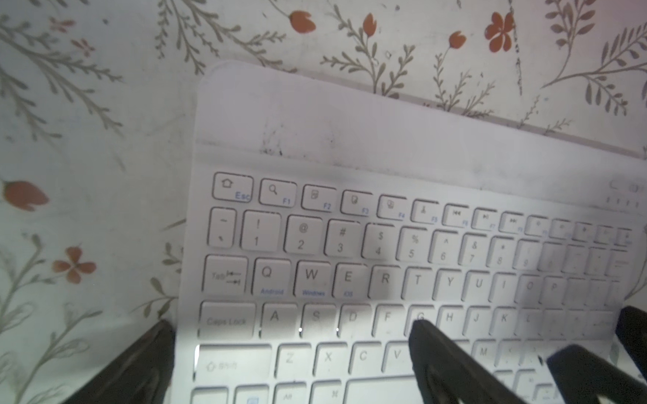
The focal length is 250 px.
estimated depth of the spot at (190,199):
80 mm
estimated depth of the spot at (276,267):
90 mm
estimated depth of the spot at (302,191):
91 mm
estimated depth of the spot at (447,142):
108 mm
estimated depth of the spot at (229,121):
81 mm
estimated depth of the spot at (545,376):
143 mm
